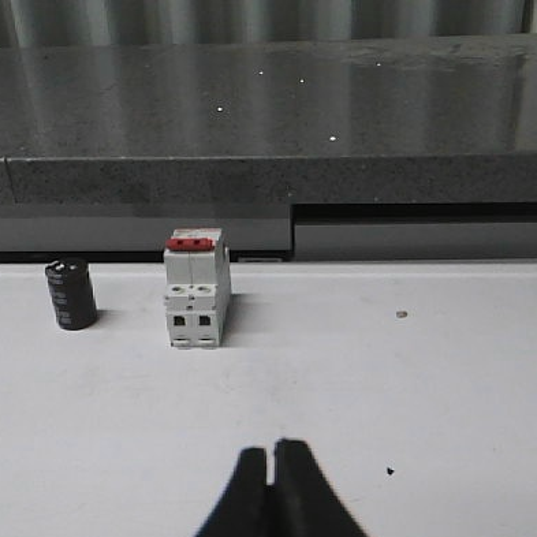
How wide is the short black cylindrical capacitor from the gripper's point of view?
2.8 centimeters
I'd like the real length of the short black cylindrical capacitor, please.
5.3 centimeters
Depth of the short black cylindrical capacitor from the viewer?
48.2 centimeters
